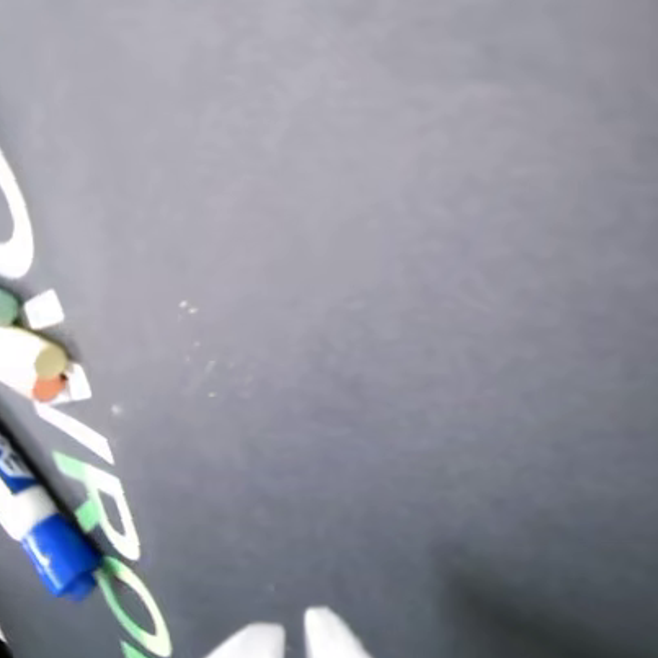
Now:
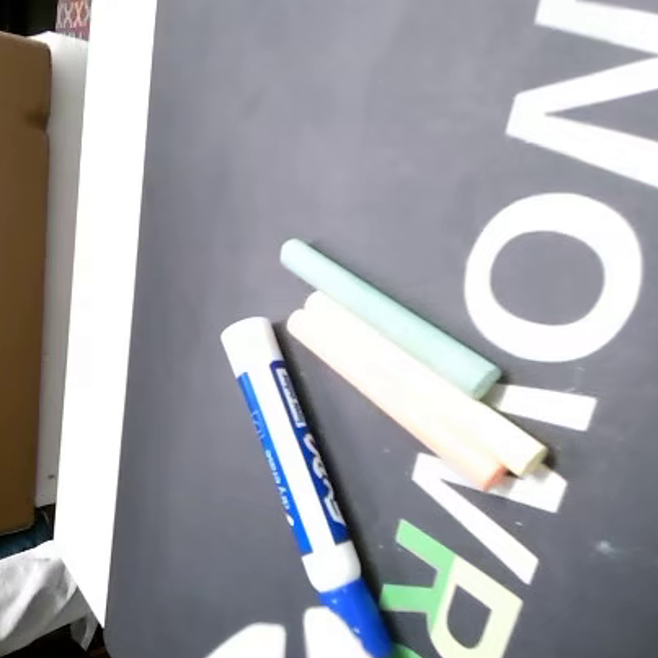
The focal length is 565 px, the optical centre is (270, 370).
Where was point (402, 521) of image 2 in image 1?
[54, 453]
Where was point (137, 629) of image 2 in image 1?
[22, 635]
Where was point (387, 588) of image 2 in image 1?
[78, 514]
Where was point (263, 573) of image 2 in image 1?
hidden
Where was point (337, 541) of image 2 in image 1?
[15, 492]
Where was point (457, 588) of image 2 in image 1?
[97, 490]
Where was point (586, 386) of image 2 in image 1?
[46, 282]
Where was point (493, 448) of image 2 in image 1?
[18, 364]
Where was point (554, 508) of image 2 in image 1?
[89, 393]
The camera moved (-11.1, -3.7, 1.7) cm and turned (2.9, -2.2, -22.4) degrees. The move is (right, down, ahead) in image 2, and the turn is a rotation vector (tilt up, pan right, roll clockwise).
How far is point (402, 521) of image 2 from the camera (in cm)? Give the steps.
Match in image 1: (54, 453)
Lens distortion: small
Without the rotation = (54, 453) rotated by (-2.9, 2.2, 22.4) degrees = (56, 396)
Parallax in x = 56 - 402 = -346 px
Pixels from centre = 56 - 270 = -214 px
Depth = (focal length * move right - pixels from centre * move ahead) / parallax = (565 * (-11.1) - (-214) * 1.7) / (-346) = (-6271.5 - (-363.8)) / (-346) = -5907.7 / (-346) = 17.1 cm
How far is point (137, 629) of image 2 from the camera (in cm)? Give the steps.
Match in image 1: (22, 635)
Lens distortion: small
Without the rotation = (22, 635) rotated by (-2.9, 2.2, 22.4) degrees = (-45, 553)
Parallax in x = -45 - 137 = -182 px
Pixels from centre = -45 - 270 = -315 px
Depth = (focal length * move right - pixels from centre * move ahead) / parallax = (565 * (-11.1) - (-315) * 1.7) / (-182) = (-6271.5 - (-535.5)) / (-182) = -5736 / (-182) = 31.5 cm
